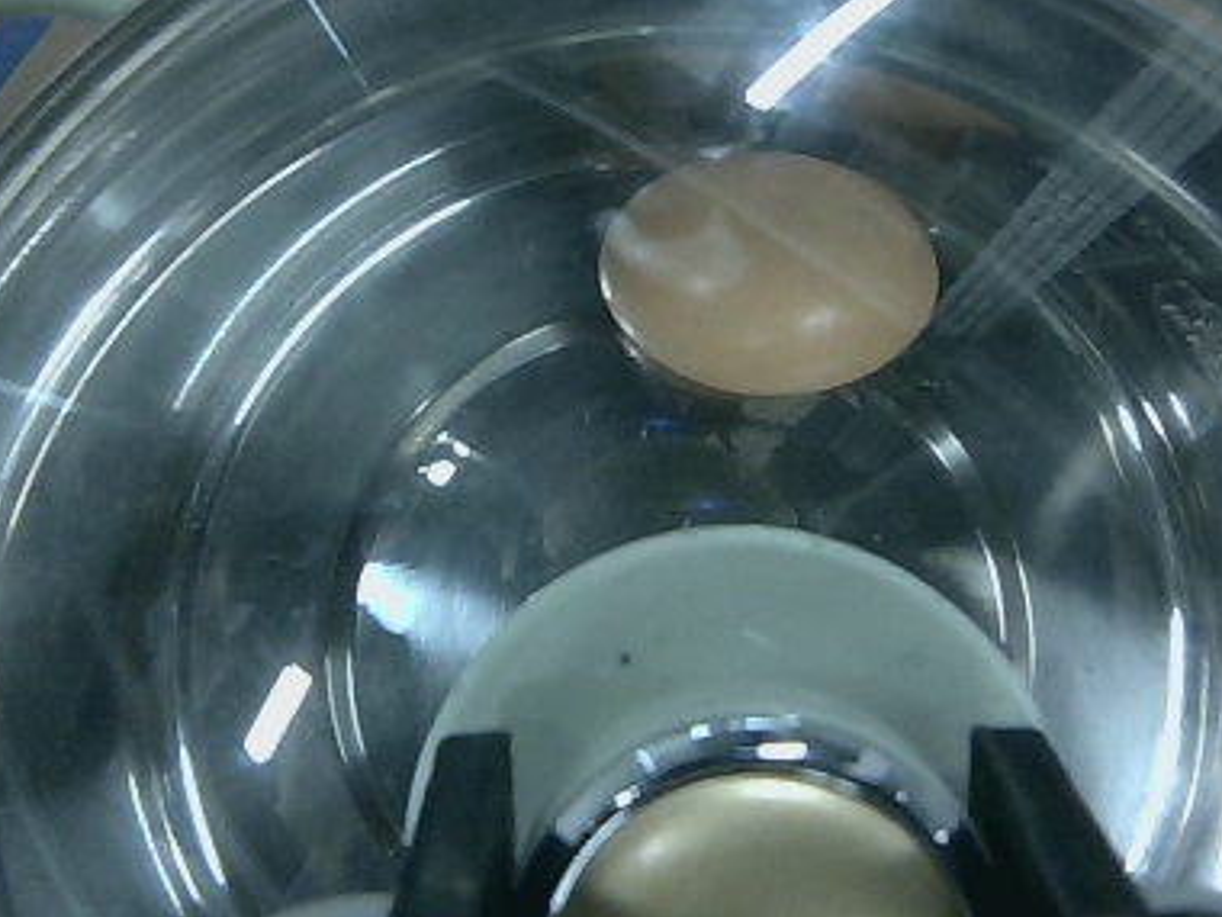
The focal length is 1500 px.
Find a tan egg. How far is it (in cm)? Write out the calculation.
Location: (766, 275)
Endpoints: (602, 273), (937, 273)
Apparent span = 937 − 602 = 335 px
Physical span ≈ 6.0 cm
Depth = focal length × physical span ÷ apparent span = 1500 × 6.0 ÷ 335 = 26.9 cm
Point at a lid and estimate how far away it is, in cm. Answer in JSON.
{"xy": [281, 358], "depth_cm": 25.6}
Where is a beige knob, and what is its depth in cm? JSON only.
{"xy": [760, 912], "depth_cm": 13.2}
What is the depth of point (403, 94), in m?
0.213
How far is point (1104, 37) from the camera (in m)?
0.204
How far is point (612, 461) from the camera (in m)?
0.293
